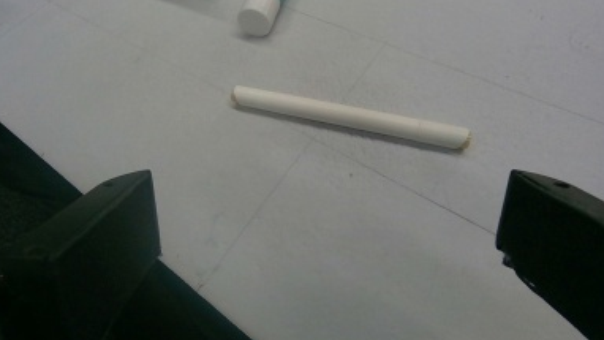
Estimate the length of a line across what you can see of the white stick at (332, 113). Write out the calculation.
True size ≈ 14.6 cm
Edge pixels: (233, 95), (469, 140)
Size in the image = √((469 − 233)² + (140 − 95)²) = 240 px
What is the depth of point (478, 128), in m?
0.204
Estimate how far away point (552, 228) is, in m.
0.075
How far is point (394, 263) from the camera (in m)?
0.175
